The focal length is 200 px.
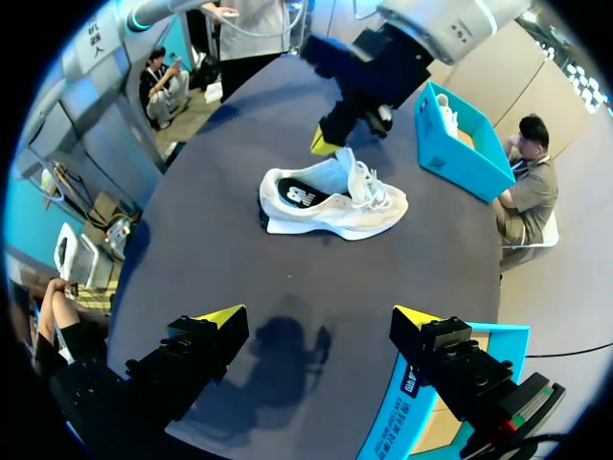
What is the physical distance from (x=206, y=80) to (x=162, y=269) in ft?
7.781

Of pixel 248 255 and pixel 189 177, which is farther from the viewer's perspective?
pixel 189 177

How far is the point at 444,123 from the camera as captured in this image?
0.381m

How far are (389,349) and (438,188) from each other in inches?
16.75

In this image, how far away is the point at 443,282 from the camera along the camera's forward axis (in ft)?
1.271

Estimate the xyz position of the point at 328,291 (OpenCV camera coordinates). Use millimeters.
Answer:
(14, 101, 355)

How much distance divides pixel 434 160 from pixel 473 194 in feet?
0.646

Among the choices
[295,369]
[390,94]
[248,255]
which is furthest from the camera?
[248,255]

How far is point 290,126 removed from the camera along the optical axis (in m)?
0.486

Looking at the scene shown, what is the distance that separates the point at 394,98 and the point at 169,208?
18.74 inches

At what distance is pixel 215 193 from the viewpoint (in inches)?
15.50

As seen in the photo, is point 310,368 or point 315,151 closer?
point 315,151

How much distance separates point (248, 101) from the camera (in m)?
0.515

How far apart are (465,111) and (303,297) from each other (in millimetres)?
880

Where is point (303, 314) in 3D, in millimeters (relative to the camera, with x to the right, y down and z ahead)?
(-30, 139, 335)

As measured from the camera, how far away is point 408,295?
36.8 cm

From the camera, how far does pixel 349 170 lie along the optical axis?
309 millimetres

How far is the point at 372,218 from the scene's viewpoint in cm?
35.2

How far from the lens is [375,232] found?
1.258 feet

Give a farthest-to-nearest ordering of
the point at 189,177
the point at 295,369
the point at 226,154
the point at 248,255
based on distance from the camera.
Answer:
1. the point at 226,154
2. the point at 189,177
3. the point at 248,255
4. the point at 295,369

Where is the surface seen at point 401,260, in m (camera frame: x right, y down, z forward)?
(0.169, 0.051, 0.393)

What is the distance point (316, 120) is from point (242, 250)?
15.99 inches
